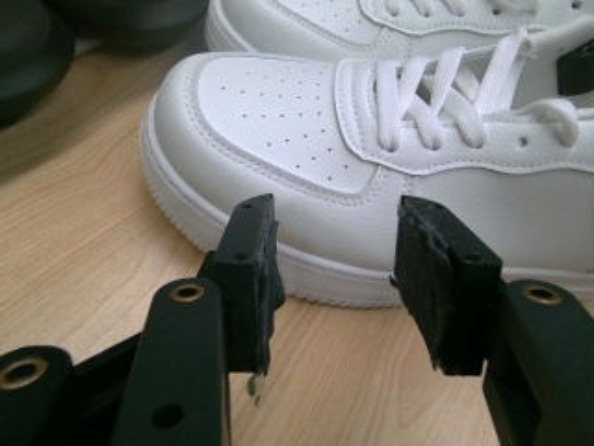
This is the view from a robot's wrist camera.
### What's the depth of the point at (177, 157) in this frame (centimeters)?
~15.1 cm

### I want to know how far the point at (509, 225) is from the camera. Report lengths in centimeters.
~16.3 cm

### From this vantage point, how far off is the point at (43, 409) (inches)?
~2.0 in

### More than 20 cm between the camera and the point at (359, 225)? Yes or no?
no

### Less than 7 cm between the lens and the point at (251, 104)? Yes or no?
no

